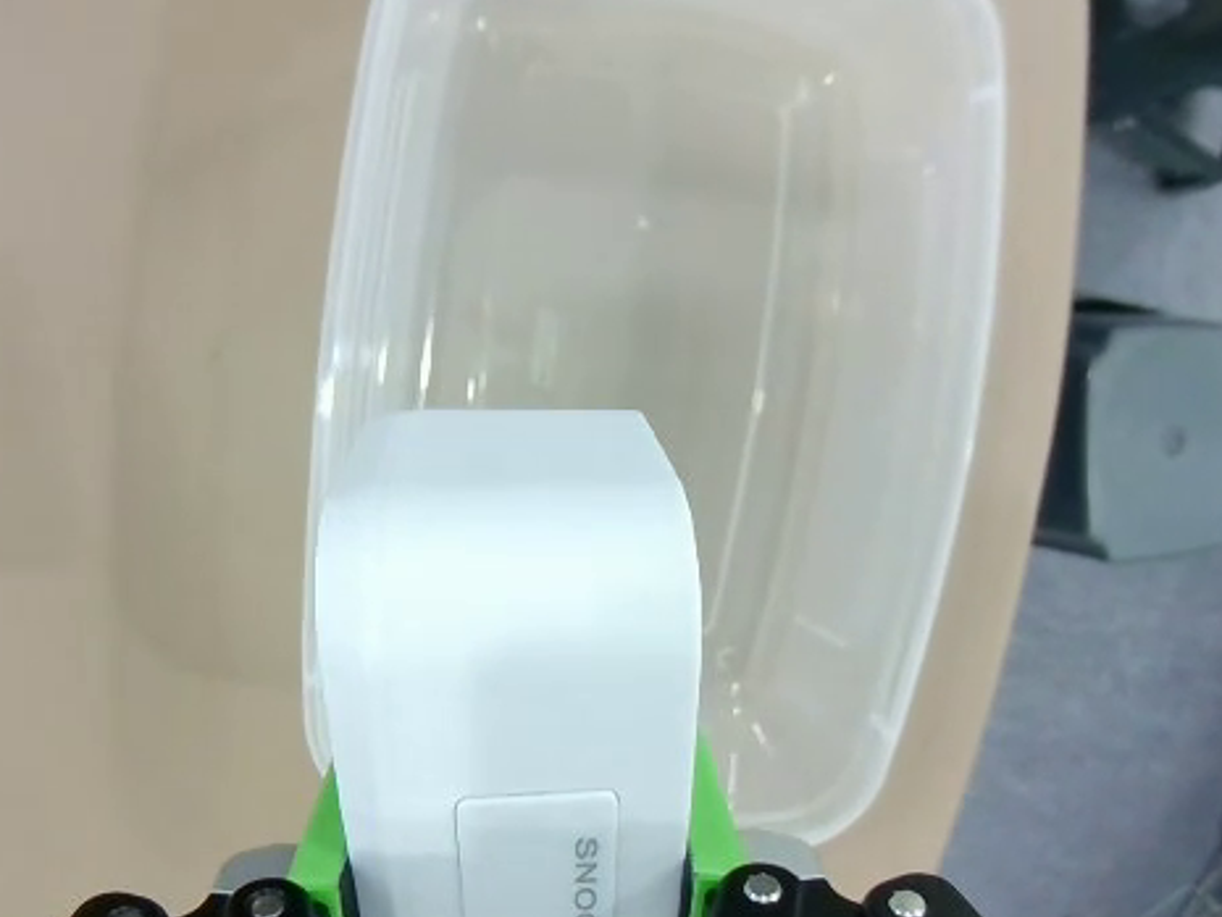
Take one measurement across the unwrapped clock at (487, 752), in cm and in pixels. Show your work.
Actual size ≈ 4.3 cm
Edges: (327, 752), (692, 752)
Size in pixels = 692 - 327 = 365 px
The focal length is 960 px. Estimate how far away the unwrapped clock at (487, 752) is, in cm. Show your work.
Distance = focal length × actual size / size in pixels = 960 × 4.3 / 365 = 11.3 cm
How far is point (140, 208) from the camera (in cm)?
37.4
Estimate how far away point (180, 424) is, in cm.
39.4
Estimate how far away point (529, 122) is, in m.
0.369
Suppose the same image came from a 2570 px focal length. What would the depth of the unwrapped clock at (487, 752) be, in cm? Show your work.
Distance = focal length × actual size / size in pixels = 2570 × 4.3 / 365 = 30.3 cm
